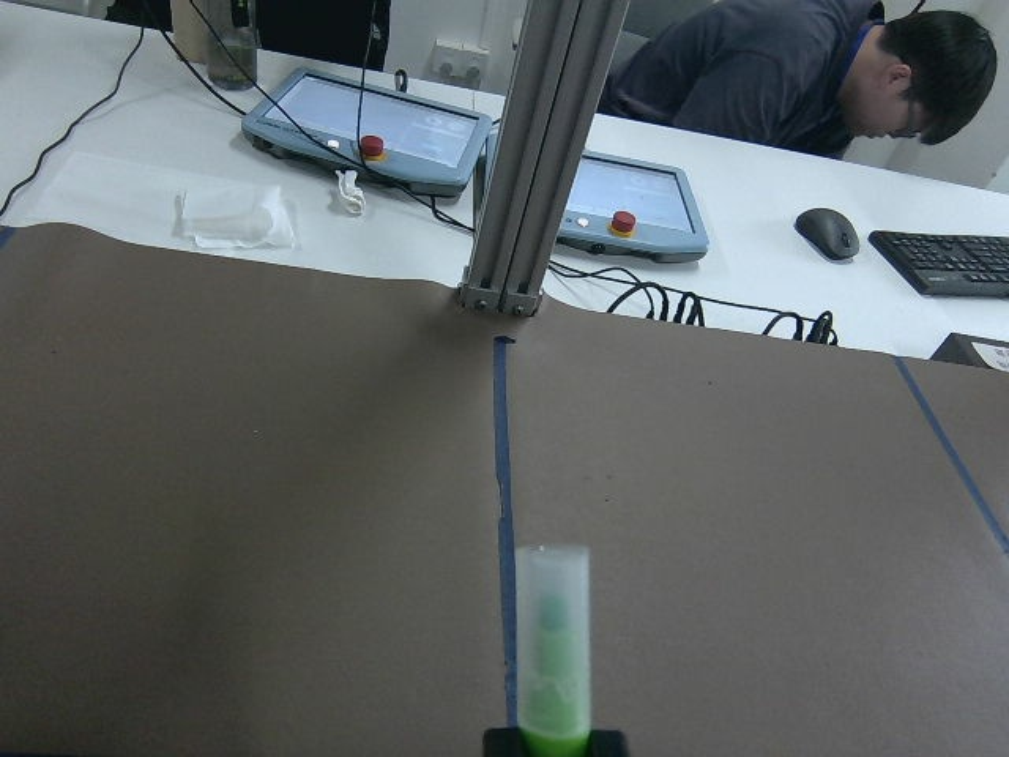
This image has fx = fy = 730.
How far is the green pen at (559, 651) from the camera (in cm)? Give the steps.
Real span ≈ 1.6 cm
Edges: (517, 651), (590, 651)
Span in the image = 590 - 517 = 73 px
Distance from the camera = focal length × real span / span in the image = 730 × 1.6 / 73 = 16.0 cm
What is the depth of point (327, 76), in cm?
106.6
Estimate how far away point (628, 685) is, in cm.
42.0
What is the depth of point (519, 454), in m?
0.53
